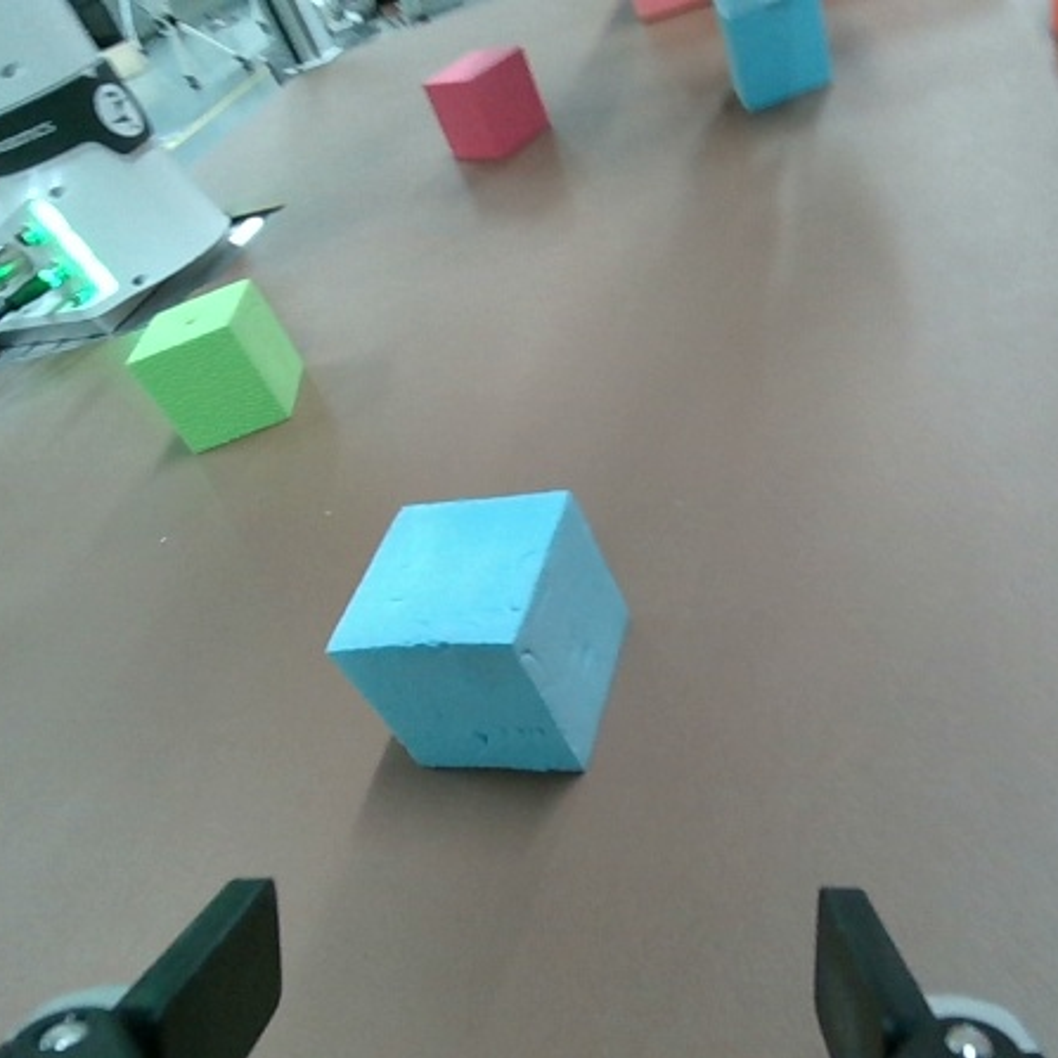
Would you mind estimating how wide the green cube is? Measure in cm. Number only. 8.1
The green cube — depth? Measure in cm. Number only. 48.2
